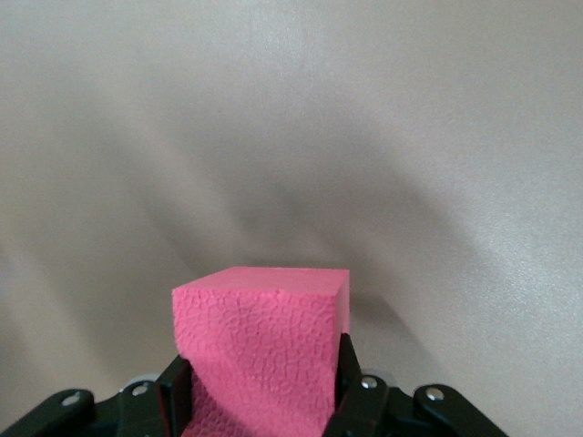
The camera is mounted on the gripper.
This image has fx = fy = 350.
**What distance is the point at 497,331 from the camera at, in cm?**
17.9 centimetres.

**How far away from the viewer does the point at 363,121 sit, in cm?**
20.0 centimetres.

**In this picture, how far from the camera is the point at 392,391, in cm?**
11.6 centimetres.

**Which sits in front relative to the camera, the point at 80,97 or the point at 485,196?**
The point at 485,196.

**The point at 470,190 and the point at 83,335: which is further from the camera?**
The point at 83,335.

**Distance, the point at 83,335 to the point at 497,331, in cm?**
28.6 centimetres.

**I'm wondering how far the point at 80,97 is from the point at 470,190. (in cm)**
28.3 centimetres.

